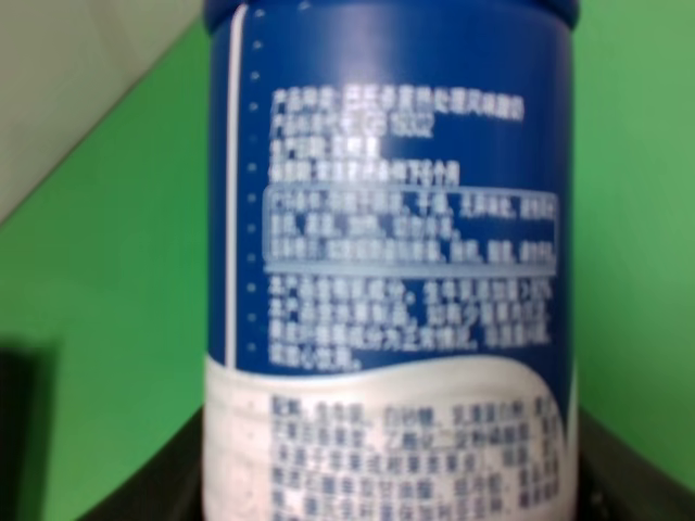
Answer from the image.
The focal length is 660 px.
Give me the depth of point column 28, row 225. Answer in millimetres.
413

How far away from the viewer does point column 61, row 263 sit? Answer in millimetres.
398

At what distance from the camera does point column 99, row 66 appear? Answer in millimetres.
459

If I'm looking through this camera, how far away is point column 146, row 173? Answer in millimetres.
434

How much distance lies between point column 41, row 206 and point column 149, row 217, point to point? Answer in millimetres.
70

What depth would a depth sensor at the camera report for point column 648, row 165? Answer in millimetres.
414

